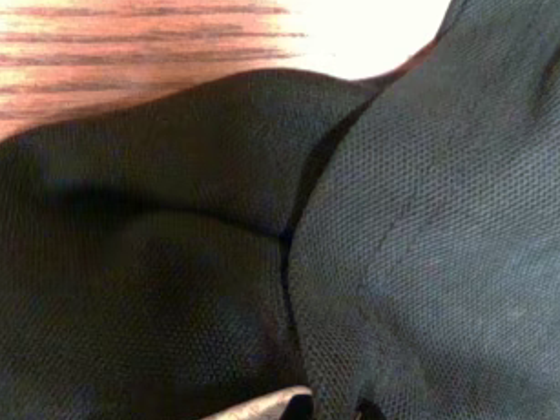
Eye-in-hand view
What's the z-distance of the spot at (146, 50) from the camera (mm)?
123 mm

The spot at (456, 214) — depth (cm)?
11.5 cm

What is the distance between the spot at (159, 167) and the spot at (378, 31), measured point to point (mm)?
53 mm

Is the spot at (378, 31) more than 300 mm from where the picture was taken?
no

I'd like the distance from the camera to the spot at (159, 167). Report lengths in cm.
12.2 cm

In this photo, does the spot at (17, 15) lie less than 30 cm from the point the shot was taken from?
yes

